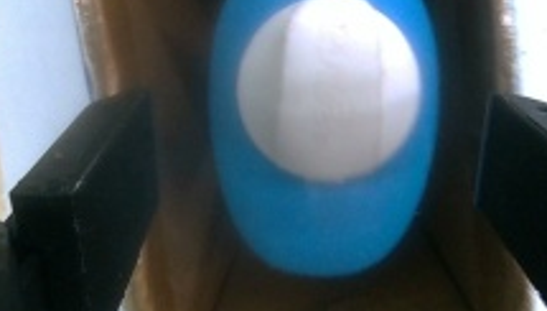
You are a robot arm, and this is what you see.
Prompt: distance from camera to the surface at 39,177?
Response: 73 mm

Prompt: How far away does the surface at 186,296 sit from the point where this was shot?
Response: 168 mm

Prompt: distance from camera to the surface at 316,299?
Response: 179 mm

Prompt: Has the surface at 64,36 got more than 500 mm of space between it and the camera? Yes or no?
Response: no

Prompt: If you measured straight from the surface at 59,251 to the surface at 186,296 with a ruler, what would you get?
Response: 100 mm

Prompt: Which one is farther, camera-wise: the surface at 507,215 or the surface at 354,302?
Response: the surface at 354,302

Prompt: Need depth of the surface at 59,251 from the camera.
Response: 72 mm

